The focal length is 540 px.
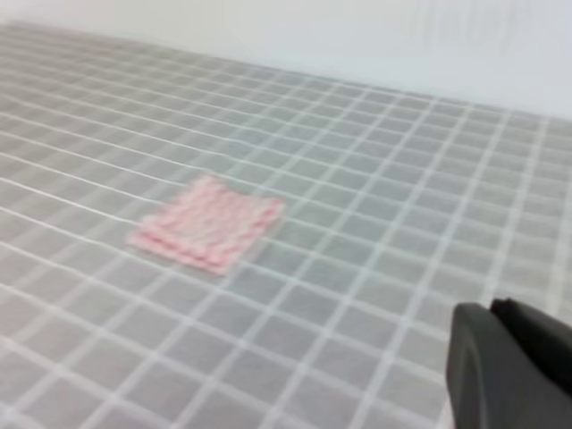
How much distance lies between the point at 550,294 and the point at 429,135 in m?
0.293

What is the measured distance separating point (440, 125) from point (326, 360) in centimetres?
43.2

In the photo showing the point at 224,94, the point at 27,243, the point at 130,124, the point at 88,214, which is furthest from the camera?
the point at 224,94

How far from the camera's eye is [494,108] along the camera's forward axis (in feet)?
2.445

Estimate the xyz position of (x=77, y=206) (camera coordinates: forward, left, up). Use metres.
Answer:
(0.533, 0.194, 0.022)

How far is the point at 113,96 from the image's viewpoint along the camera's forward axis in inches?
30.11

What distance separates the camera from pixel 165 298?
0.425 metres

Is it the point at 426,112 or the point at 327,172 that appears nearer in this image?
the point at 327,172

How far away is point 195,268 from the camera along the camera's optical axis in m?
0.456

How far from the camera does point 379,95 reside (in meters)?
0.783

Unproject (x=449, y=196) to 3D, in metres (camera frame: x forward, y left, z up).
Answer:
(0.561, -0.178, 0.035)

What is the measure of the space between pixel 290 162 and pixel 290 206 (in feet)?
0.303

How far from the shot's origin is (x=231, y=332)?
1.304 feet

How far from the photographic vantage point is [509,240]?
498 mm

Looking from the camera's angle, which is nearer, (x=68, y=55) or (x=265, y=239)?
(x=265, y=239)

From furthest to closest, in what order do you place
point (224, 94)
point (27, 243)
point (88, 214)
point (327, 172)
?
point (224, 94)
point (327, 172)
point (88, 214)
point (27, 243)

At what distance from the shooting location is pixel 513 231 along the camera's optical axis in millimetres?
510

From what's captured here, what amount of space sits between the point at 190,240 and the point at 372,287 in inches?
6.53

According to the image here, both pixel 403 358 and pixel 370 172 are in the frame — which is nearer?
pixel 403 358

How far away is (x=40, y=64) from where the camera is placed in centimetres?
86.4

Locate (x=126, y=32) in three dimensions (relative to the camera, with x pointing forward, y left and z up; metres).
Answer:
(0.960, 0.262, 0.345)

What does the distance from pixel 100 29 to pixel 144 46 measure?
10.5 cm

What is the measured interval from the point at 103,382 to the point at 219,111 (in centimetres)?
45.5
